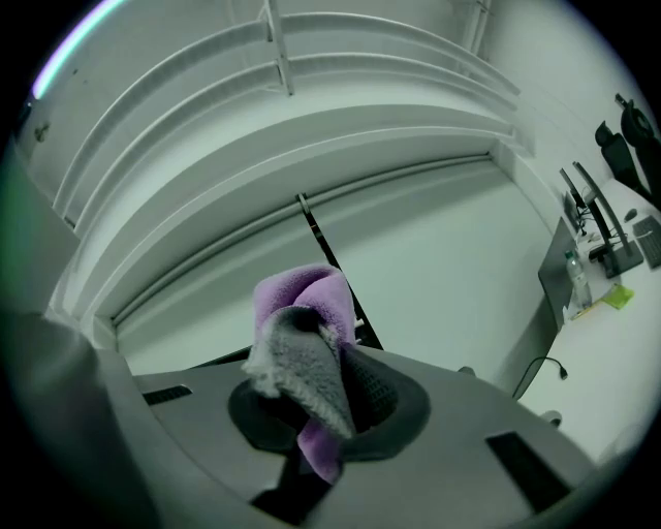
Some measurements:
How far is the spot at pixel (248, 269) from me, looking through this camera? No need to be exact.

65cm.

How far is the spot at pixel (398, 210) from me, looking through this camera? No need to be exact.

72cm.

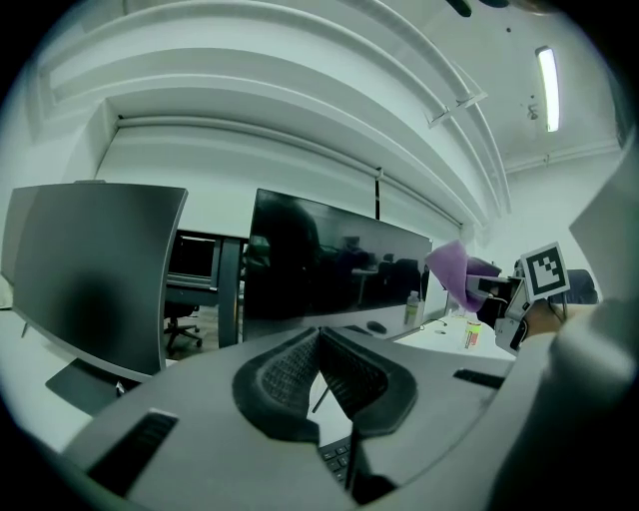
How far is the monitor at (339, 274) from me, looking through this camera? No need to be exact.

34cm.

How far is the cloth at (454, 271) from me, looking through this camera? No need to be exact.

21cm.

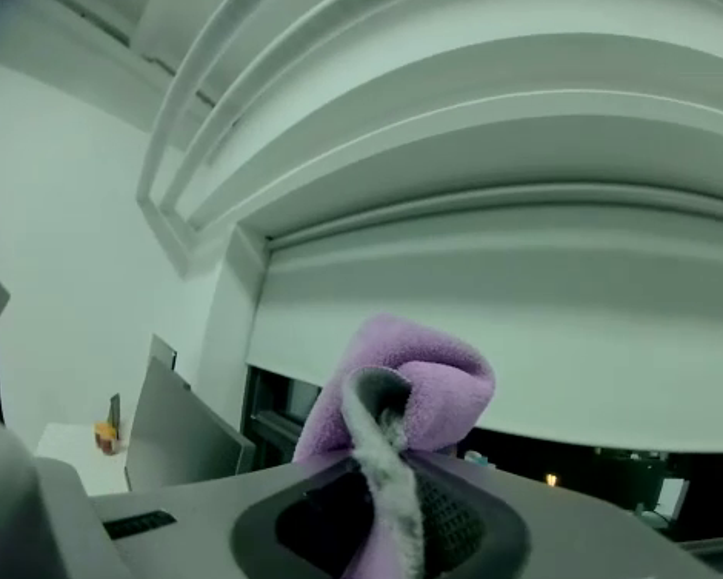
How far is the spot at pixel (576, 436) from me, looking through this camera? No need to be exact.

29cm.

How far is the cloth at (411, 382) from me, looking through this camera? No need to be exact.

10cm.

